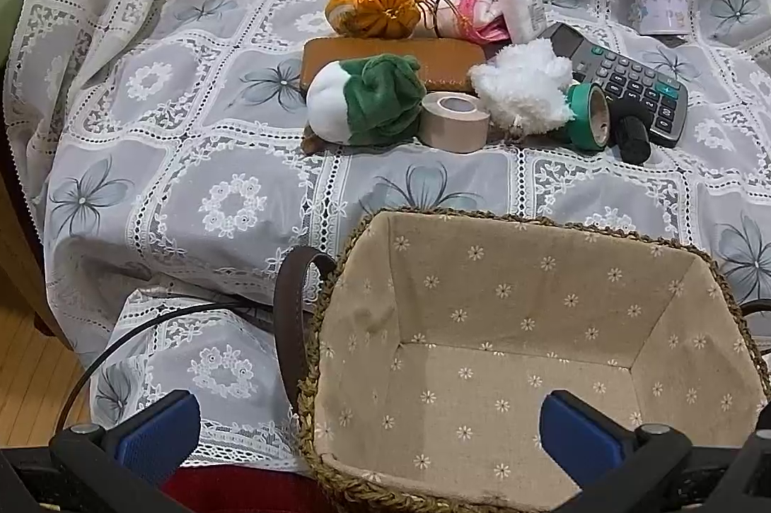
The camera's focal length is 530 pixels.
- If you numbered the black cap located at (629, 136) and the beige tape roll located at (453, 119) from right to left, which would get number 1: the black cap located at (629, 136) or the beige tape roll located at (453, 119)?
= the black cap
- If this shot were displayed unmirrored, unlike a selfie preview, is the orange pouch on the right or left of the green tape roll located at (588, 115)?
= left
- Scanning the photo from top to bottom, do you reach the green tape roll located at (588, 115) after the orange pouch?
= yes
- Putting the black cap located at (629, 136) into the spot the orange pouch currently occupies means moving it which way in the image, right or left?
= left
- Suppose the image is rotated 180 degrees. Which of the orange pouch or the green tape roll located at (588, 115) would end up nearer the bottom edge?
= the orange pouch
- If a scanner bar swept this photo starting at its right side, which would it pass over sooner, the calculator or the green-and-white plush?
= the calculator
